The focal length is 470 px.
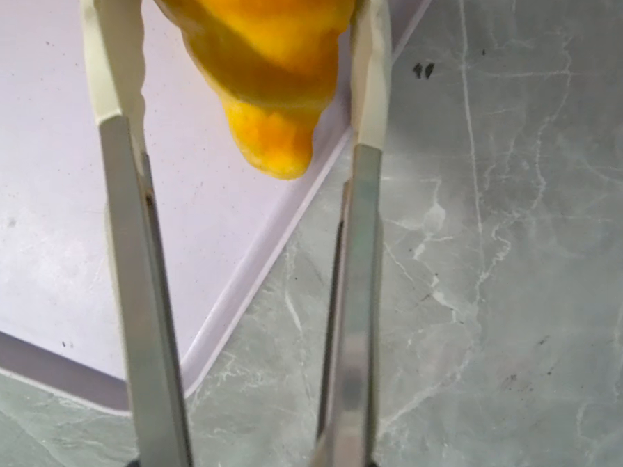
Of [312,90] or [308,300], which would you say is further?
[308,300]

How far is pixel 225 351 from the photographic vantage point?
0.226 metres

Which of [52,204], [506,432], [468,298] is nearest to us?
[52,204]

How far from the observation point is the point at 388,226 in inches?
8.78

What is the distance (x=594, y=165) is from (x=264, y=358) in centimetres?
17.7

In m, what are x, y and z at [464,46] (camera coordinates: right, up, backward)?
(0.061, 0.073, -0.201)

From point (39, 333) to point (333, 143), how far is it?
15.1 centimetres

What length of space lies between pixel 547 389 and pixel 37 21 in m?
0.304

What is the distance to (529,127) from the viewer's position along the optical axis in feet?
0.731

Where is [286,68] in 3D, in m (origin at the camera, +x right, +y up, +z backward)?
(-0.007, 0.041, -0.123)

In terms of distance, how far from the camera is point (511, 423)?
0.950 ft

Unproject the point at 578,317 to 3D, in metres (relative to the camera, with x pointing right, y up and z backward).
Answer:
(0.138, -0.041, -0.271)

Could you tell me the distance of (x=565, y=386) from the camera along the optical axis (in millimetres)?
288

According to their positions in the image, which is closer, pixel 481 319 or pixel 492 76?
pixel 492 76

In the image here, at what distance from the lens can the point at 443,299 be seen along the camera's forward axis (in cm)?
24.6

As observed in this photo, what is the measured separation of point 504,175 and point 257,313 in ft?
0.419

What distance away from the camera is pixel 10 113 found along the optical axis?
0.161 metres

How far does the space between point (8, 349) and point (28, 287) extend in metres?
0.031

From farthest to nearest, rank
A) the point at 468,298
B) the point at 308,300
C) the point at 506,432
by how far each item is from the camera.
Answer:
the point at 506,432, the point at 468,298, the point at 308,300

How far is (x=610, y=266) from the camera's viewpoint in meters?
0.264

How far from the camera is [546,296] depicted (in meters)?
0.261

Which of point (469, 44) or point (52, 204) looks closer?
point (52, 204)

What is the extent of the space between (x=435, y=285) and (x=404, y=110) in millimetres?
84
